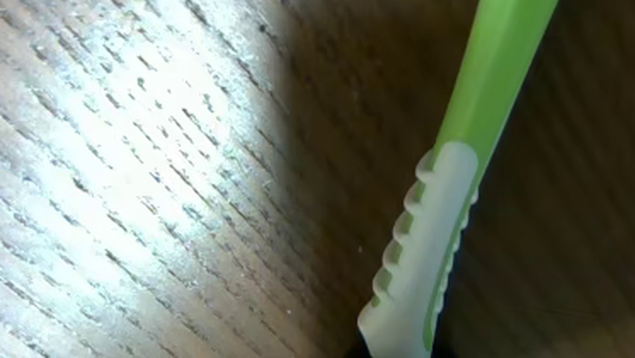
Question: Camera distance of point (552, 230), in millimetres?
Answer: 79

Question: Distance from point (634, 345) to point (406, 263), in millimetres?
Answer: 44

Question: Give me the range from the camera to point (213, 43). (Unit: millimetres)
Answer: 71

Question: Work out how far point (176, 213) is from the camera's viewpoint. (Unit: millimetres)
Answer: 84

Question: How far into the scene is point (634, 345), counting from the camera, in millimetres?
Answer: 88

